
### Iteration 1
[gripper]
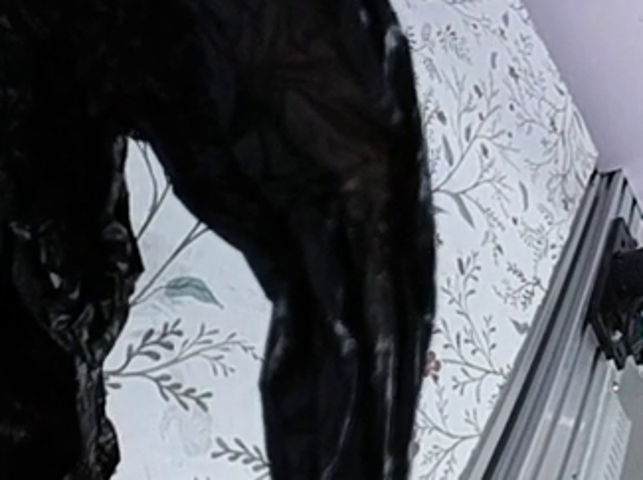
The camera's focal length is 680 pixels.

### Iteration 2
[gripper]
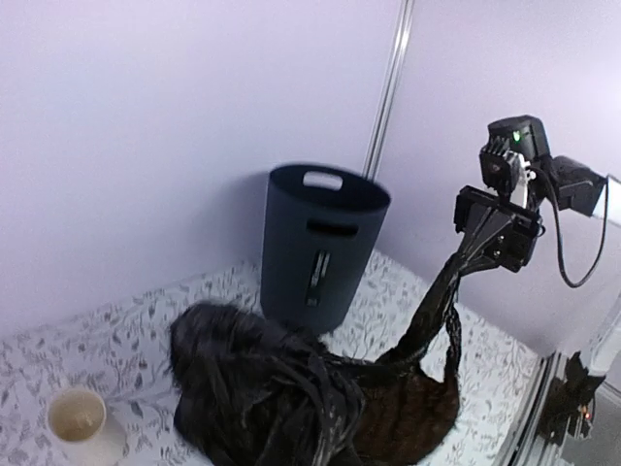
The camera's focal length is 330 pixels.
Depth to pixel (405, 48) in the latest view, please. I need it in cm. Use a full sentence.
Pixel (405, 48) in the latest view is at a depth of 81.2 centimeters.

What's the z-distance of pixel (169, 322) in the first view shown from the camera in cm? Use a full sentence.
Judging by eye, pixel (169, 322) in the first view shown is 24.2 centimeters from the camera.

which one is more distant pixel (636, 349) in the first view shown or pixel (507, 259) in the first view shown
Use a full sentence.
Comparing pixel (636, 349) in the first view shown with pixel (507, 259) in the first view shown, the object at greater depth is pixel (636, 349) in the first view shown.

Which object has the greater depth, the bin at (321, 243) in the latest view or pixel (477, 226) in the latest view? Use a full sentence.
Between the bin at (321, 243) in the latest view and pixel (477, 226) in the latest view, the object deeper in the scene is the bin at (321, 243) in the latest view.

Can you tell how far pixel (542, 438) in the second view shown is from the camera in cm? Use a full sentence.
The range from the camera to pixel (542, 438) in the second view shown is 44.2 centimeters.

